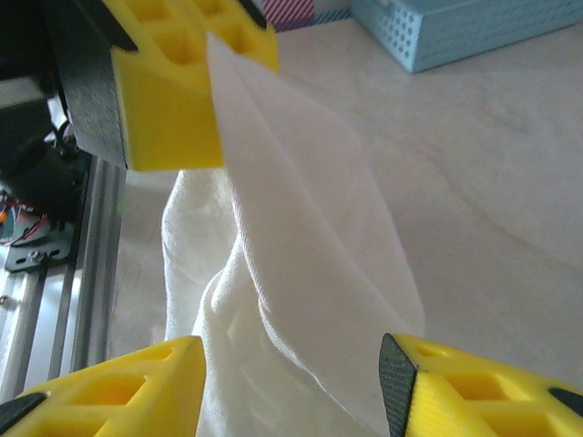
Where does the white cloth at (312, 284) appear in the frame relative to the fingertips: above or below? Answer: In the frame, the white cloth at (312, 284) is above the fingertips.
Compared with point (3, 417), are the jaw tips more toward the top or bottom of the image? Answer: The jaw tips are nearer the top of the image than point (3, 417).
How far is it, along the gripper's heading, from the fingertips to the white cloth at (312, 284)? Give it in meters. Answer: Close to 0.016 meters.
